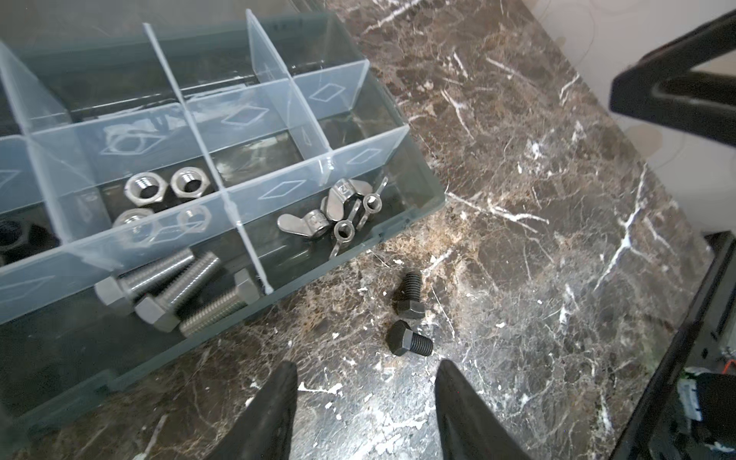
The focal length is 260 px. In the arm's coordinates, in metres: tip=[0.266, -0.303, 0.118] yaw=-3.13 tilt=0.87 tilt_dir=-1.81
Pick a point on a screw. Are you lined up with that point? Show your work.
Screw: pixel (404, 340)
Spot straight below the gripper: (322, 358)
Gap right in the image ≈ 0.057 m
Gap up in the image ≈ 0.011 m
Image right, in the arm's axes = (cos(yaw), sin(yaw)) = (cos(-3.13), sin(-3.13)) = (-1.000, -0.012)
Image up, in the arm's axes = (-sin(yaw), cos(yaw)) = (0.012, -1.000)
Move = gap right × image right + gap up × image up = 0.057 × (-1.000, -0.012) + 0.011 × (0.012, -1.000) = (-0.057, -0.012) m
New position = tip + move = (0.266, -0.303) + (-0.057, -0.012) = (0.209, -0.315) m
Distance to move = √((-0.057)² + (-0.012)²) = 0.058 m
Lined up (within 0.02 m)? 0.058 ≥ 0.02, so no
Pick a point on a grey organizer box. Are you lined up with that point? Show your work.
Grey organizer box: pixel (310, 125)
Spot straight below the gripper: (322, 358)
Gap right in the image ≈ -0.023 m
Gap up in the image ≈ 0.150 m
Image right, in the arm's axes = (cos(yaw), sin(yaw)) = (cos(-3.13), sin(-3.13)) = (-1.000, -0.012)
Image up, in the arm's axes = (-sin(yaw), cos(yaw)) = (0.012, -1.000)
Move = gap right × image right + gap up × image up = -0.023 × (-1.000, -0.012) + 0.150 × (0.012, -1.000) = (0.025, -0.150) m
New position = tip + move = (0.266, -0.303) + (0.025, -0.150) = (0.291, -0.453) m
Distance to move = √(0.025² + (-0.150)²) = 0.152 m
Lined up (within 0.02 m)? 0.152 ≥ 0.02, so no
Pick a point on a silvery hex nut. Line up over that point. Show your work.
Silvery hex nut: pixel (147, 187)
Spot straight below the gripper: (322, 358)
Gap right in the image ≈ -0.134 m
Gap up in the image ≈ 0.111 m
Image right, in the arm's axes = (cos(yaw), sin(yaw)) = (cos(-3.13), sin(-3.13)) = (-1.000, -0.012)
Image up, in the arm's axes = (-sin(yaw), cos(yaw)) = (0.012, -1.000)
Move = gap right × image right + gap up × image up = -0.134 × (-1.000, -0.012) + 0.111 × (0.012, -1.000) = (0.135, -0.109) m
New position = tip + move = (0.266, -0.303) + (0.135, -0.109) = (0.401, -0.412) m
Distance to move = √(0.135² + (-0.109)²) = 0.174 m
Lined up already (within 0.02 m)? 0.174 ≥ 0.02, so no
